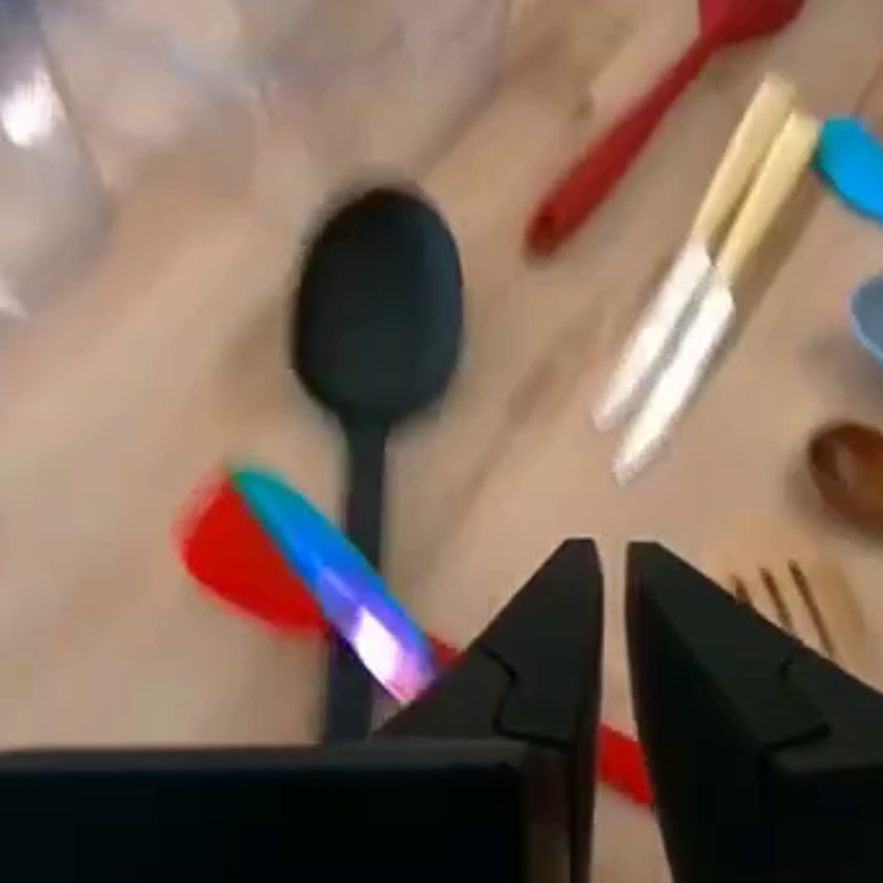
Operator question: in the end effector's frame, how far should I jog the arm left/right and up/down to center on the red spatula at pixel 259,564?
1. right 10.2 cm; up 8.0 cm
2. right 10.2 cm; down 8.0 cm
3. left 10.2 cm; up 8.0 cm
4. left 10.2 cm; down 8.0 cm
4
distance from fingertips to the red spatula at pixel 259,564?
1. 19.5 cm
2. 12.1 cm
1
